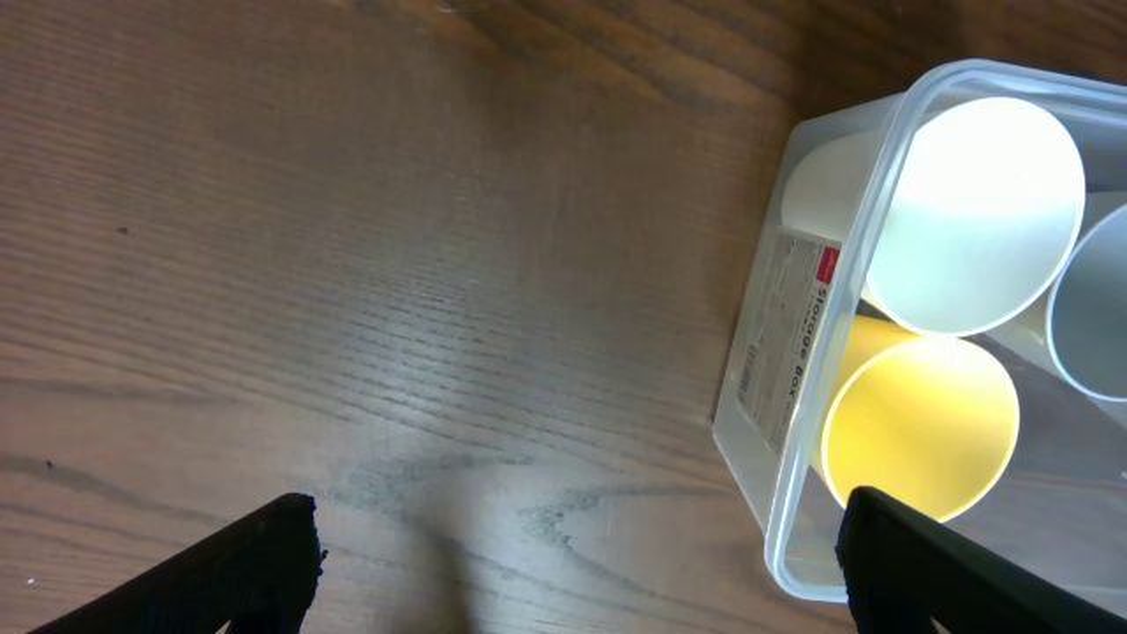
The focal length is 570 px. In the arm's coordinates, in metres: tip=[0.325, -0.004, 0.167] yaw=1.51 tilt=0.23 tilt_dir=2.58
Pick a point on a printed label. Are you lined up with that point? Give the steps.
Printed label: at (803, 258)
Going straight down, the gripper lands at: (522, 295)
Gap right in the picture ≈ 0.105 m
Gap up in the picture ≈ 0.025 m
Picture right, in the arm's axes = (cos(yaw), sin(yaw)) = (cos(1.51), sin(1.51)) = (0.061, 0.998)
Picture up, in the arm's axes = (-sin(yaw), cos(yaw)) = (-0.998, 0.061)
Move = gap right × picture right + gap up × picture up = 0.105 × (0.061, 0.998) + 0.025 × (-0.998, 0.061) = (-0.019, 0.106) m
Target = tip + move = (0.325, -0.004) + (-0.019, 0.106) = (0.306, 0.102) m
Distance to move = √((-0.019)² + 0.106²) = 0.108 m
Lined up (within 0.02 m)? 0.108 ≥ 0.02, so no
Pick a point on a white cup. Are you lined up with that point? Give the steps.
White cup: at (976, 243)
Going straight down, the gripper lands at: (522, 295)
Gap right in the picture ≈ 0.153 m
Gap up in the picture ≈ 0.034 m
Picture right, in the arm's axes = (cos(yaw), sin(yaw)) = (cos(1.51), sin(1.51)) = (0.061, 0.998)
Picture up, in the arm's axes = (-sin(yaw), cos(yaw)) = (-0.998, 0.061)
Move = gap right × picture right + gap up × picture up = 0.153 × (0.061, 0.998) + 0.034 × (-0.998, 0.061) = (-0.025, 0.155) m
Target = tip + move = (0.325, -0.004) + (-0.025, 0.155) = (0.300, 0.151) m
Distance to move = √((-0.025)² + 0.155²) = 0.157 m
Lined up (within 0.02 m)? 0.157 ≥ 0.02, so no
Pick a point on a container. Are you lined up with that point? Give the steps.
Container: at (1046, 520)
Going straight down, the gripper lands at: (522, 295)
Gap right in the picture ≈ 0.307 m
Gap up in the picture ≈ -0.141 m
Picture right, in the arm's axes = (cos(yaw), sin(yaw)) = (cos(1.51), sin(1.51)) = (0.061, 0.998)
Picture up, in the arm's axes = (-sin(yaw), cos(yaw)) = (-0.998, 0.061)
Move = gap right × picture right + gap up × picture up = 0.307 × (0.061, 0.998) + (-0.141) × (-0.998, 0.061) = (0.159, 0.298) m
Target = tip + move = (0.325, -0.004) + (0.159, 0.298) = (0.484, 0.294) m
Distance to move = √(0.159² + 0.298²) = 0.338 m
Lined up (within 0.02 m)? 0.338 ≥ 0.02, so no
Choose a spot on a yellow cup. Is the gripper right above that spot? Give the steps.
Yellow cup: at (918, 439)
Going straight down, the gripper lands at: (522, 295)
Gap right in the picture ≈ 0.161 m
Gap up in the picture ≈ -0.049 m
Picture right, in the arm's axes = (cos(yaw), sin(yaw)) = (cos(1.51), sin(1.51)) = (0.061, 0.998)
Picture up, in the arm's axes = (-sin(yaw), cos(yaw)) = (-0.998, 0.061)
Move = gap right × picture right + gap up × picture up = 0.161 × (0.061, 0.998) + (-0.049) × (-0.998, 0.061) = (0.059, 0.158) m
Target = tip + move = (0.325, -0.004) + (0.059, 0.158) = (0.384, 0.154) m
Distance to move = √(0.059² + 0.158²) = 0.169 m
Lined up (within 0.02 m)? 0.169 ≥ 0.02, so no
